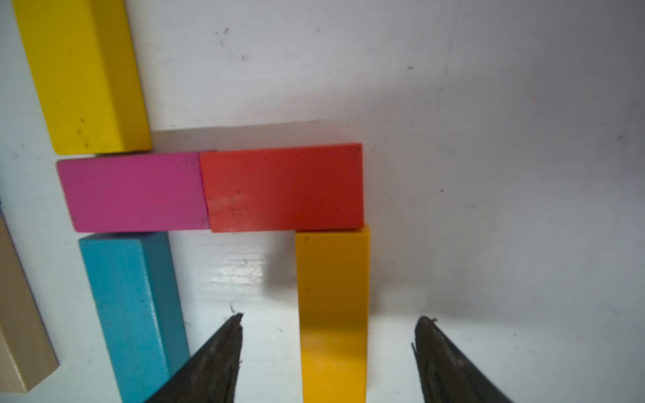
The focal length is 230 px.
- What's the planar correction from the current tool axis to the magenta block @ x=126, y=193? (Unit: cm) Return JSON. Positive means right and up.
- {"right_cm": -8.4, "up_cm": 5.0}
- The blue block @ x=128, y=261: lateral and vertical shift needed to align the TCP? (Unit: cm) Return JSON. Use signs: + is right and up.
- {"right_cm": -8.9, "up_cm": 2.2}
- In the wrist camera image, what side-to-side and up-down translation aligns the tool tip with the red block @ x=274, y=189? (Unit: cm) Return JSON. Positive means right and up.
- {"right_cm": -2.3, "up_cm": 5.3}
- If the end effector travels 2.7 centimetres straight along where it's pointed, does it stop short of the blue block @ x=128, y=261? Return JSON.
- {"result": false}
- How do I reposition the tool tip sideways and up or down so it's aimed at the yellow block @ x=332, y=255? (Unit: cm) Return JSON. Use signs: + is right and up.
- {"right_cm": -0.1, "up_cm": 3.2}
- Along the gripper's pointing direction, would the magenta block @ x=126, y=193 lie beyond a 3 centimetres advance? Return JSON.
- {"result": false}
